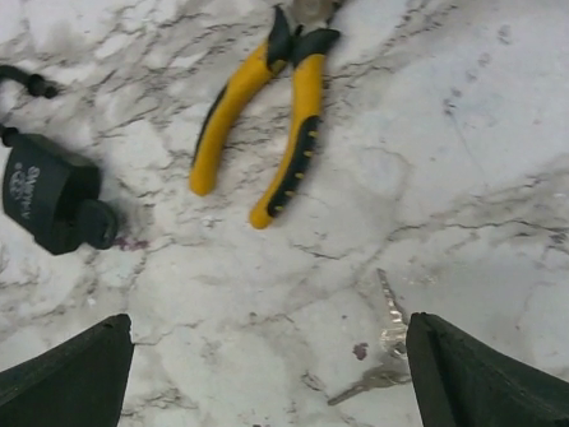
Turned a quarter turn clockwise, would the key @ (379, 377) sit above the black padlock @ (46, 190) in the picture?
no
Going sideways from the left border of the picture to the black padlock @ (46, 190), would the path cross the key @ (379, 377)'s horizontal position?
no
